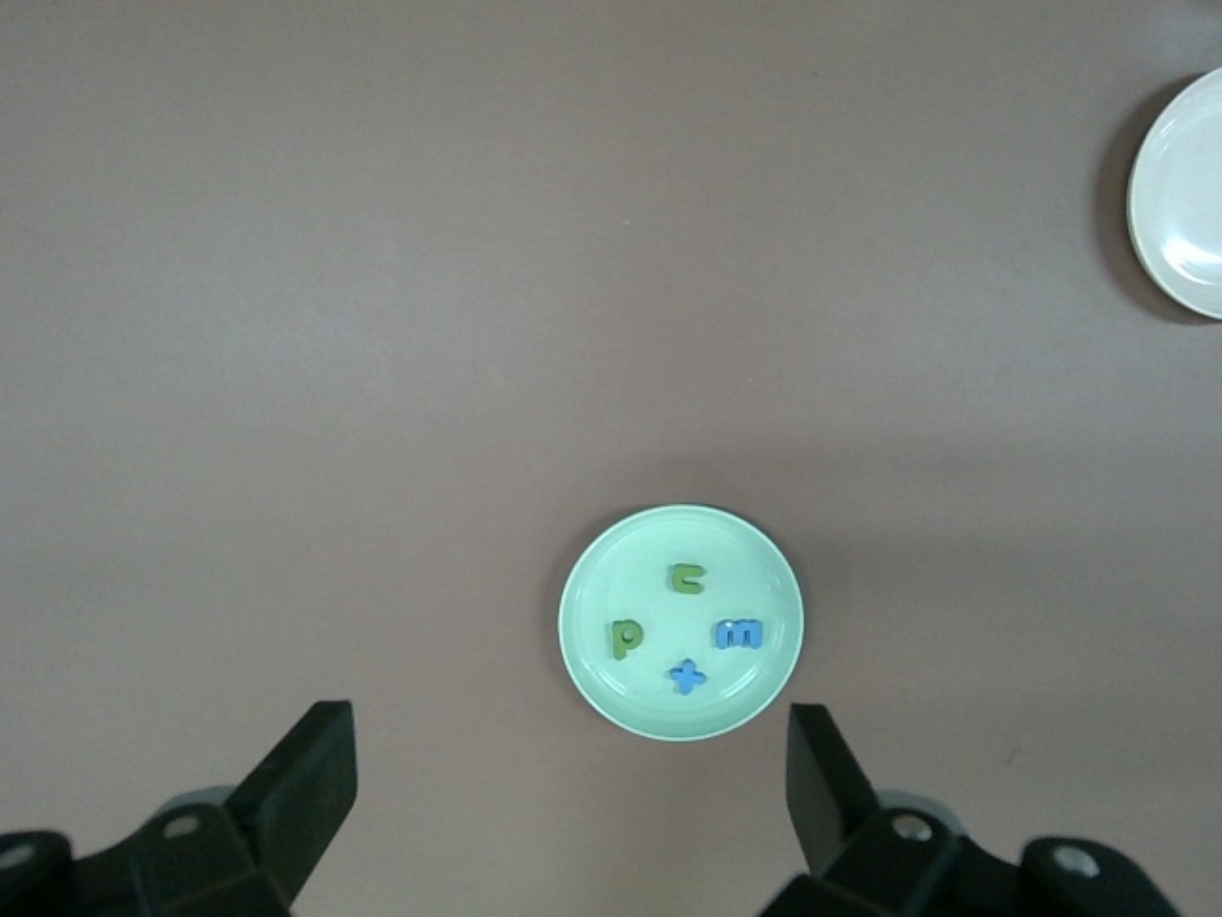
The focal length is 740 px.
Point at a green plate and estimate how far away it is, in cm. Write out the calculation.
Location: (583, 660)
Endpoints: (558, 622), (804, 622)
Size in pixels = 804 - 558 = 246 px
Physical size ~ 20.2 cm
Depth = focal length * physical size / size in pixels = 740 * 20.2 / 246 = 60.8 cm
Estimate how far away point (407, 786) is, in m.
0.642
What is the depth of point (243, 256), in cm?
58.6
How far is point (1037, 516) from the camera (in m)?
0.628
